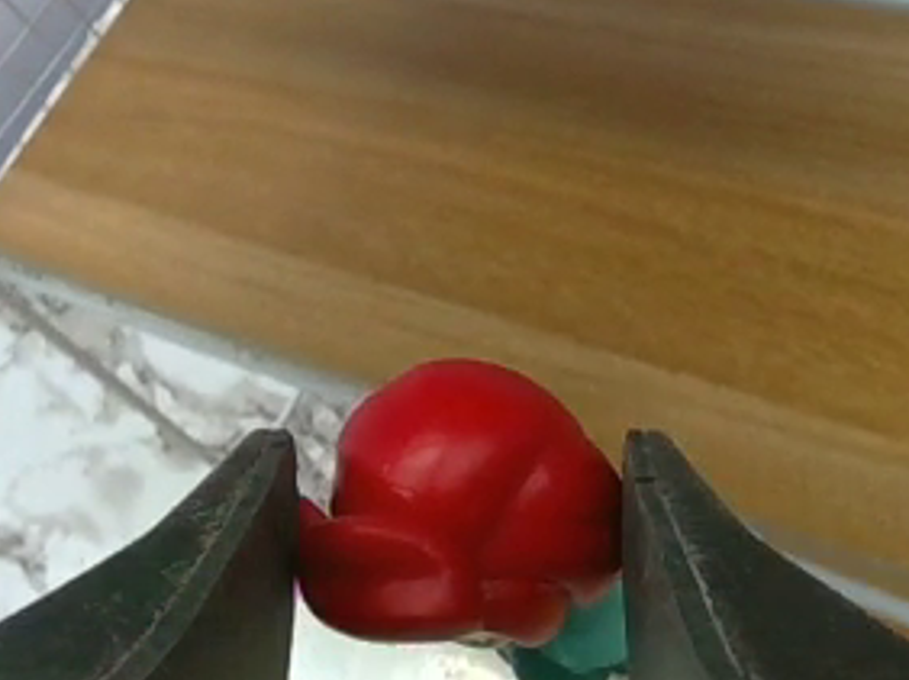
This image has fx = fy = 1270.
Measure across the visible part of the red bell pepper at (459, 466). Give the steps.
Actual size ≈ 3.2 cm
Edge pixels: (456, 635), (462, 361)
Apparent size = √((462 − 456)² + (635 − 361)²) = 274 px
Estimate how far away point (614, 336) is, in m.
0.249
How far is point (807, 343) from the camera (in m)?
0.234
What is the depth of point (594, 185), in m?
0.269
